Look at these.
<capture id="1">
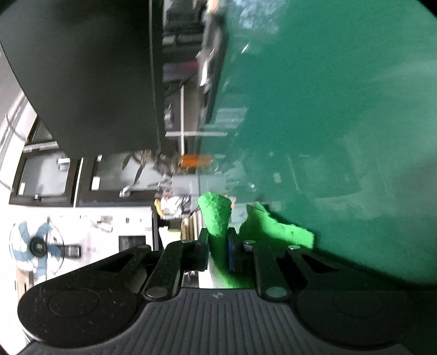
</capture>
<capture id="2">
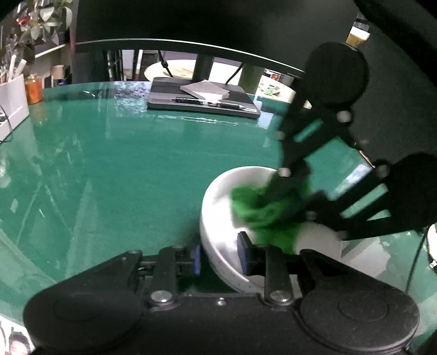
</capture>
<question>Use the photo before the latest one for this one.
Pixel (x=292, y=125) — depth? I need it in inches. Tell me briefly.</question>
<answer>Somewhere near 5.1in.</answer>
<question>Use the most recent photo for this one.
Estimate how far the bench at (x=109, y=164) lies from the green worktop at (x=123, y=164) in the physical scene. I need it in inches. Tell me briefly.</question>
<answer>Best guess: 0.7in.</answer>
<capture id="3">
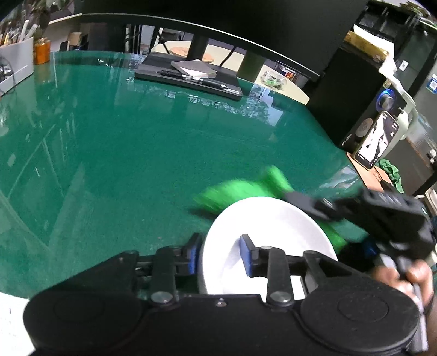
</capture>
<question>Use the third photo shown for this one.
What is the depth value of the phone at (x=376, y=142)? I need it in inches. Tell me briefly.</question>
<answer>Depth: 15.3in.</answer>
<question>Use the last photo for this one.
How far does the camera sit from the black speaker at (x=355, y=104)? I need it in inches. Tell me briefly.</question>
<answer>14.8in from the camera.</answer>
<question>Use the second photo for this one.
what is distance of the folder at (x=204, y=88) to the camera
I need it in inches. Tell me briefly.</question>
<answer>About 15.1in.</answer>
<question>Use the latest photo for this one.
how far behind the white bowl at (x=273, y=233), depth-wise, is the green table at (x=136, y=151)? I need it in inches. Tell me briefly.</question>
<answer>Roughly 2.0in.</answer>
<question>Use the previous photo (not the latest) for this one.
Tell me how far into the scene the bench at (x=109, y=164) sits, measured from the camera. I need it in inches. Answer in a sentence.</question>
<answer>It's about 8.3in away.</answer>
